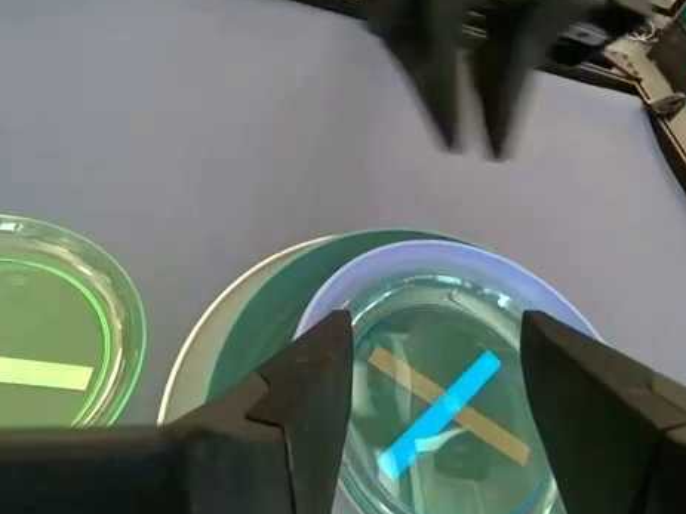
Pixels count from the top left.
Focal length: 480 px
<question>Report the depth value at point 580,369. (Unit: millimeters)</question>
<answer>75</answer>
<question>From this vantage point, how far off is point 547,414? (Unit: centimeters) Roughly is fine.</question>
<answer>9</answer>
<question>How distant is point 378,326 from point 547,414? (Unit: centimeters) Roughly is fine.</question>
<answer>17</answer>
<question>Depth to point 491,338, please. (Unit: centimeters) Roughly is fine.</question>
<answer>28</answer>
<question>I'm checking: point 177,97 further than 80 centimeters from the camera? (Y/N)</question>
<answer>N.</answer>
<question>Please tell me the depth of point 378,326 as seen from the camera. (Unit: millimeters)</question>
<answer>258</answer>
